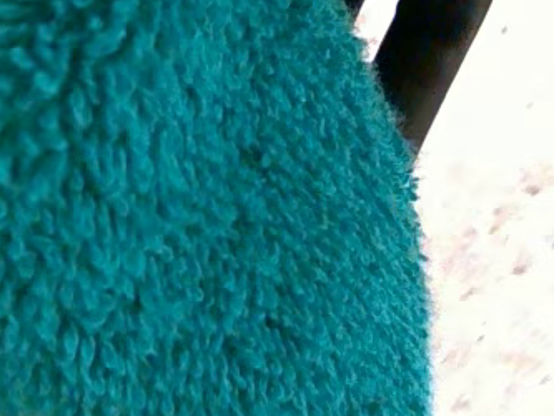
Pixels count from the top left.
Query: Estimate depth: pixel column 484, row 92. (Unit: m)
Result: 0.612 m
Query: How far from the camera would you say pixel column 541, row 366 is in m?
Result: 0.539 m
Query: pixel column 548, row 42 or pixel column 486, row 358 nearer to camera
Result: Pixel column 486, row 358
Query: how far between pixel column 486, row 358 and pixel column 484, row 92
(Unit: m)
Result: 0.232 m
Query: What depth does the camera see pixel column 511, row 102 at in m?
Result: 0.611 m
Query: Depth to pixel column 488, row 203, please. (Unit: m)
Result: 0.579 m
